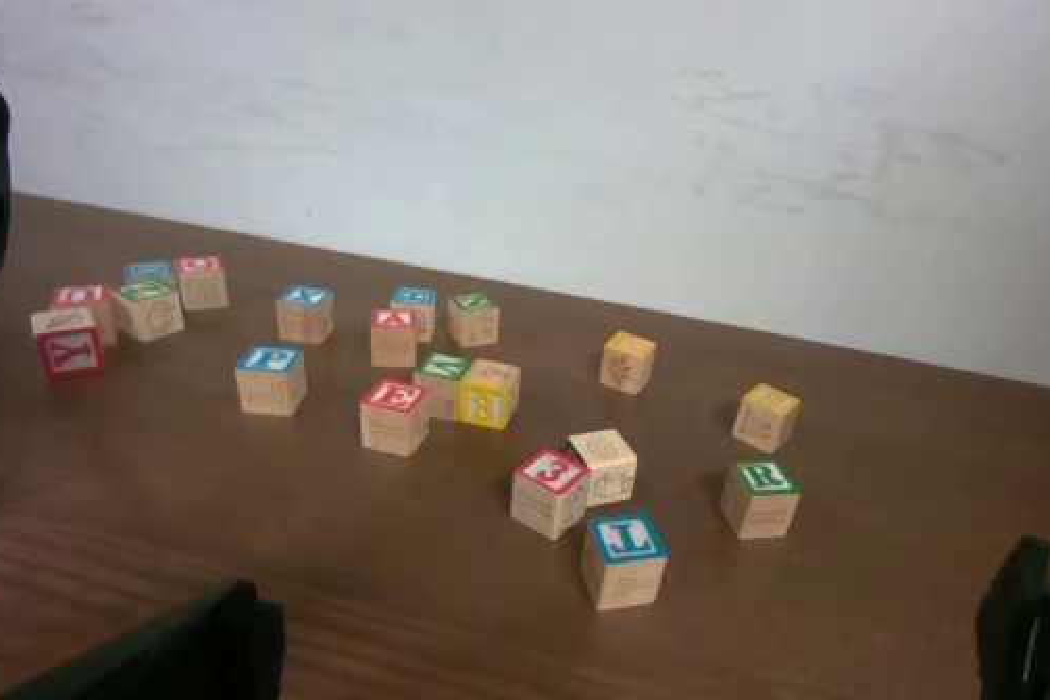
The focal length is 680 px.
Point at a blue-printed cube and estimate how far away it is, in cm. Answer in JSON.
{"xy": [267, 373], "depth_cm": 39.6}
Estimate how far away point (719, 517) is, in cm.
38.6
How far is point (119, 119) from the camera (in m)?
0.620
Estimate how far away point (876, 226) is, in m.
0.558
